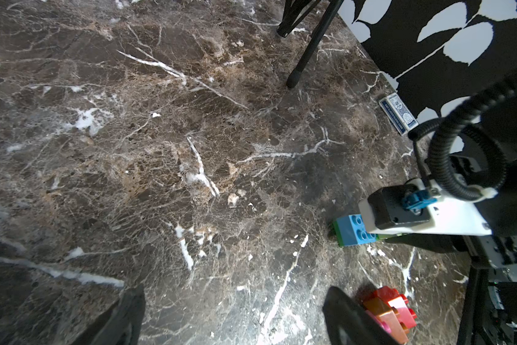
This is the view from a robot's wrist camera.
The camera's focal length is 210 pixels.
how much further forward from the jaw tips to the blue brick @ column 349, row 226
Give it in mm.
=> around 137mm
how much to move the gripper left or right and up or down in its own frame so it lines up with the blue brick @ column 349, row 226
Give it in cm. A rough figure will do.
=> right by 14cm, down by 7cm
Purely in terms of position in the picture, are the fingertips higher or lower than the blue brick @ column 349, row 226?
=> lower
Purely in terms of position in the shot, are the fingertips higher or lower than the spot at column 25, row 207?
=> lower
